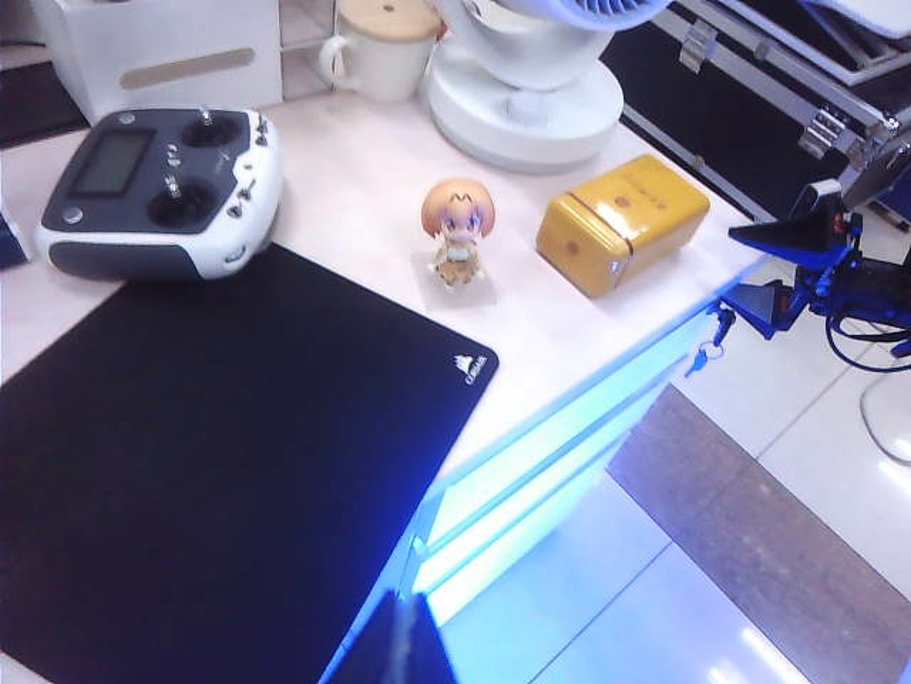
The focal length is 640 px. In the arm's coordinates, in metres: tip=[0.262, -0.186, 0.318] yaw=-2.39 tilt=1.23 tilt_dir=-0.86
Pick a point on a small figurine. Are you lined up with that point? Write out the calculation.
Small figurine: at (459, 232)
Spot straight below the gripper: below the image
Offset right in the image ≈ 0.022 m
Offset up in the image ≈ 0.347 m
Image right, in the arm's axes = (cos(yaw), sin(yaw)) = (cos(-2.39), sin(-2.39)) = (-0.731, -0.683)
Image up, in the arm's axes = (-sin(yaw), cos(yaw)) = (0.683, -0.731)
Move = offset right · image right + offset up · image up = 0.022 · (-0.731, -0.683) + 0.347 · (0.683, -0.731) = (0.221, -0.269) m
New position = tip + move = (0.262, -0.186) + (0.221, -0.269) = (0.483, -0.455) m
Distance to move = √(0.221² + (-0.269)²) = 0.348 m
Lined up (within 0.02 m)? 0.348 ≥ 0.02, so no
